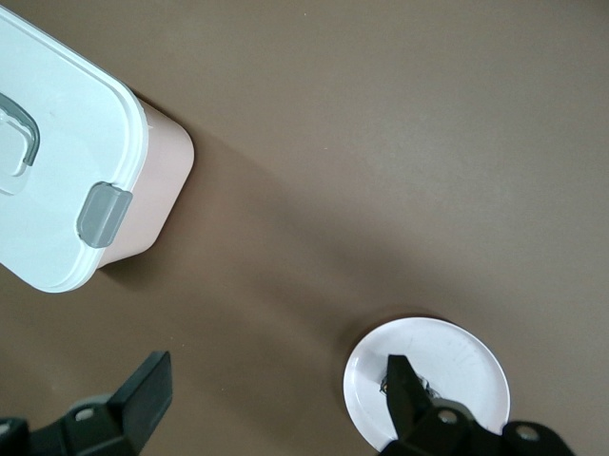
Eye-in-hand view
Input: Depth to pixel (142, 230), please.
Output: Approx. 46.1 centimeters.
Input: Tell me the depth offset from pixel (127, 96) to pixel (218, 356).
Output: Approx. 16.5 centimeters.
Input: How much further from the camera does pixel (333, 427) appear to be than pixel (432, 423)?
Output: Approx. 36.2 centimeters.
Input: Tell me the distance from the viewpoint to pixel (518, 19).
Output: Approx. 39.2 centimeters.
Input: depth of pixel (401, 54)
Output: Approx. 42.4 centimeters.
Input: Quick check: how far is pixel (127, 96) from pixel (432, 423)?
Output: Approx. 35.6 centimeters.
